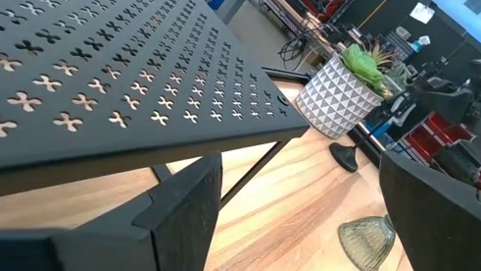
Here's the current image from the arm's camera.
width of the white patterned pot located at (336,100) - 0.13 m
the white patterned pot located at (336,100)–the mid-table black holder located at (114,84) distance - 0.52 m
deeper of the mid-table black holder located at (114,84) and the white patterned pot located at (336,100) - the white patterned pot
